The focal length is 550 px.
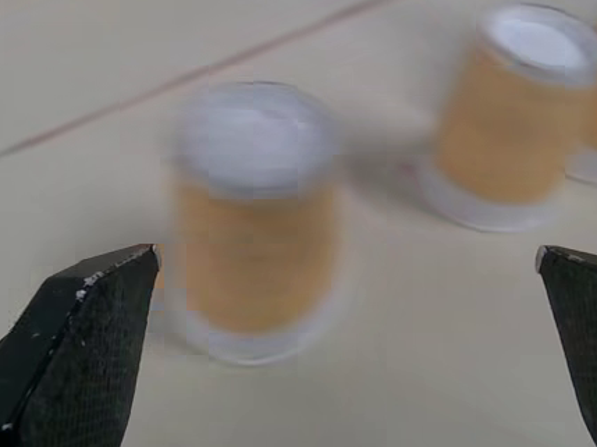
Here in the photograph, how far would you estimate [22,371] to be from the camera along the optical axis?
0.061 metres

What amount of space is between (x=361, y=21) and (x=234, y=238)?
26.4 cm

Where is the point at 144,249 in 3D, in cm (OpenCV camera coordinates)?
(-2.7, 0.5, 9.7)

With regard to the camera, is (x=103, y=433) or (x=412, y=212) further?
(x=412, y=212)

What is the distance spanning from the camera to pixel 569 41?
23.2cm

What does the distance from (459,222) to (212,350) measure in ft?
0.441

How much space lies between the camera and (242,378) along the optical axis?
0.691 feet

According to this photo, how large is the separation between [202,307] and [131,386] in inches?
4.61

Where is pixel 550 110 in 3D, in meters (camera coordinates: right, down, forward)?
(0.103, -0.046, 0.223)

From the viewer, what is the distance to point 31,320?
0.221 feet

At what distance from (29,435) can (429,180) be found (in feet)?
0.779

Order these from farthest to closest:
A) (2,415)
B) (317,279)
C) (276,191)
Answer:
(317,279) > (276,191) > (2,415)

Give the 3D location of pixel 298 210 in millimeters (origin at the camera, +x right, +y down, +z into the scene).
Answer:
(0, -4, 175)

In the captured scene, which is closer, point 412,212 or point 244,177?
point 244,177

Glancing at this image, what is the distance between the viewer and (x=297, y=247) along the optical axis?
0.187 meters

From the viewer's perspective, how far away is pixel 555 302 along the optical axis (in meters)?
0.097

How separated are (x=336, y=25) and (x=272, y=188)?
24.4cm

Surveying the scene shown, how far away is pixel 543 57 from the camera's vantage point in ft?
0.729

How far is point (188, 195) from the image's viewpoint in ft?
0.565

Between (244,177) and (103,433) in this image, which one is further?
(244,177)

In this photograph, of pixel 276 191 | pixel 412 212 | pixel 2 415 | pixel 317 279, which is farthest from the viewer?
pixel 412 212

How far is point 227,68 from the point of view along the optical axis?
1.102 feet

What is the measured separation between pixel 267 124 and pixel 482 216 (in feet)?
0.418
